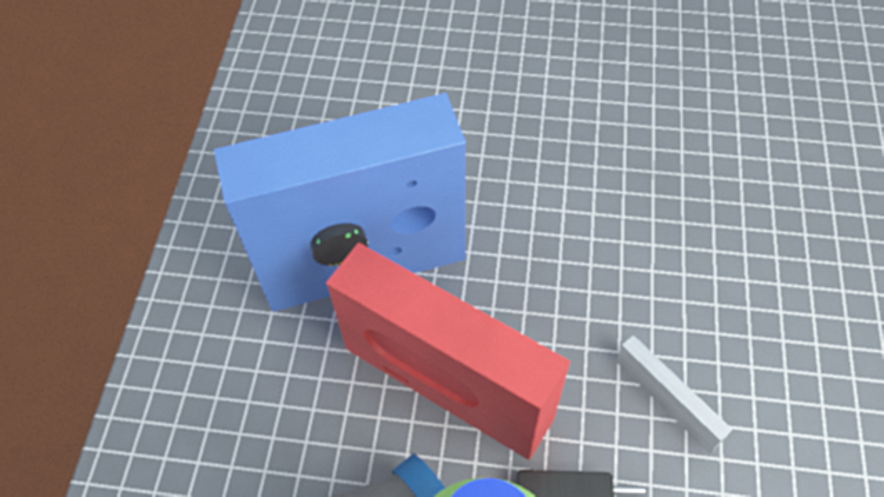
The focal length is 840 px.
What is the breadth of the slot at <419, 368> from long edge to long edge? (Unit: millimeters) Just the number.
34
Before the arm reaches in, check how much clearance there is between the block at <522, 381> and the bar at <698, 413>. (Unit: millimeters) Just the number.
48
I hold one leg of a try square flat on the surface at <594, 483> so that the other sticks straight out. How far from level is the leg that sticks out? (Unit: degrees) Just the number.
90
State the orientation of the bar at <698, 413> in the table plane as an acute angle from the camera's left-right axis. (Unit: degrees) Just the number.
50
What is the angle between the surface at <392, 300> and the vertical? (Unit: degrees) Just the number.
90
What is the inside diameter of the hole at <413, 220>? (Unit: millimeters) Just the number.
25
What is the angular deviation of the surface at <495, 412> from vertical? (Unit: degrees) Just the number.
0
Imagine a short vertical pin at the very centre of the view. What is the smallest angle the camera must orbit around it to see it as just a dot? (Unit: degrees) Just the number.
31
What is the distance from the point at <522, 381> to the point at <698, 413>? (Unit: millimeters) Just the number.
108
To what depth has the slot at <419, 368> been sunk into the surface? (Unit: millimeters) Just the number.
3
